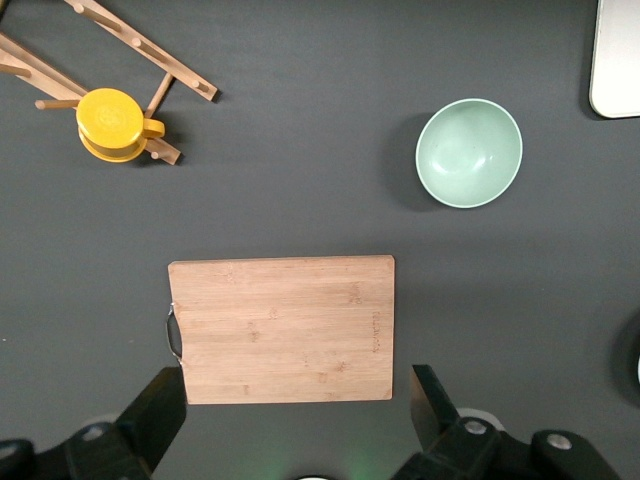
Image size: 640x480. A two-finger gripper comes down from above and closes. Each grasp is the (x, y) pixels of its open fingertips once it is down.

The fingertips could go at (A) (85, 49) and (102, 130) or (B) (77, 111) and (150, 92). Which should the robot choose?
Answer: B

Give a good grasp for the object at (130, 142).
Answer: [[125, 81], [134, 160]]

